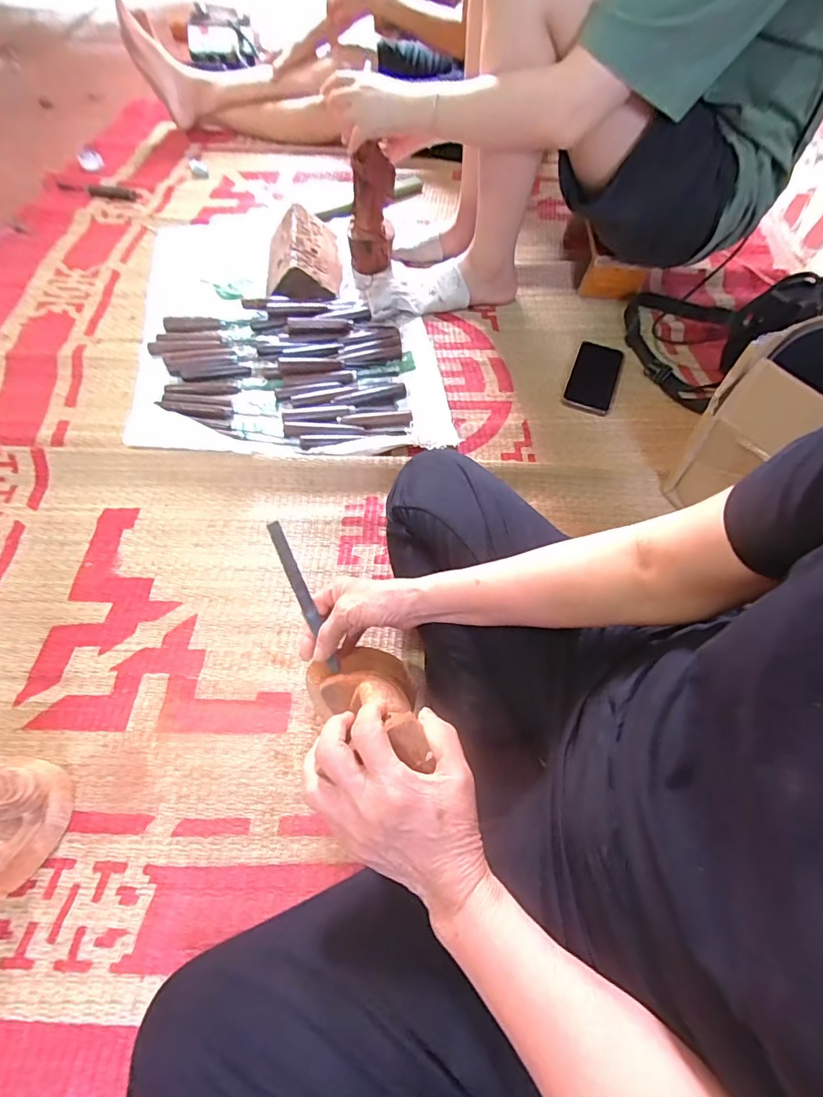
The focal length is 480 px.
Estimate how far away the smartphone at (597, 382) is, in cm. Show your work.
Opposite edges: (604, 346), (582, 410)
Physical size across the line of sight ≈ 11.4 cm
Apparent size = √((604 - 582)² + (410 - 346)²) = 68 px
Distance = focal length · physical size / apparent size = 480 · 11.4 / 68 = 80.5 cm
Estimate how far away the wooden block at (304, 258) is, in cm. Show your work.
Opposite edges: (297, 203), (297, 301)
Physical size across the line of sight ≈ 18.0 cm
Apparent size = 301 - 203 = 98 px
Distance = focal length · physical size / apparent size = 480 · 18.0 / 98 = 88.2 cm
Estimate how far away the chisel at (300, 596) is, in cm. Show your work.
Opposite edges: (270, 522), (337, 671)
Physical size across the line of sight ≈ 16.3 cm
Apparent size = √((337 - 270)² + (671 - 522)²) = 163 px
Distance = focal length · physical size / apparent size = 480 · 16.3 / 163 = 48.0 cm
